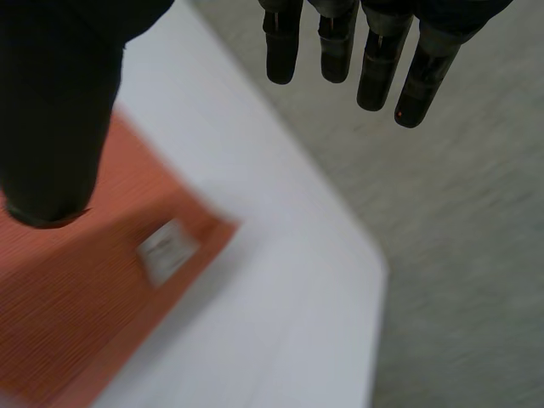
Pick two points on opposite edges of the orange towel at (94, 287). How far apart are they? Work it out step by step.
Real size ≈ 9.6 cm
Edge pixels: (29, 228), (147, 334)
Size in pixels = sqrt((147 - 29)^2 + (334 - 228)^2) = 159 px
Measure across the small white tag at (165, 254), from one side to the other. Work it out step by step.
Real size ≈ 3.2 cm
Edge pixels: (149, 237), (178, 267)
Size in pixels = sqrt((178 - 149)^2 + (267 - 237)^2) = 42 px
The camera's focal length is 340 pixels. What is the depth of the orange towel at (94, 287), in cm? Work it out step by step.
Depth = focal length * real size / size in pixels = 340 * 9.6 / 159 = 20.5 cm
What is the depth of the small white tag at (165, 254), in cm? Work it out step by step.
Depth = focal length * real size / size in pixels = 340 * 3.2 / 42 = 25.9 cm
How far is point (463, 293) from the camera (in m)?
0.615
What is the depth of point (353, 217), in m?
0.572
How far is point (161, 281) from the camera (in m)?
0.240
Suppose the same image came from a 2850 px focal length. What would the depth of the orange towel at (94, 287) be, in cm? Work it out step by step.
Depth = focal length * real size / size in pixels = 2850 * 9.6 / 159 = 172.1 cm
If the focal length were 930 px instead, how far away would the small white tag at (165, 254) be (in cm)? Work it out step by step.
Depth = focal length * real size / size in pixels = 930 * 3.2 / 42 = 70.9 cm
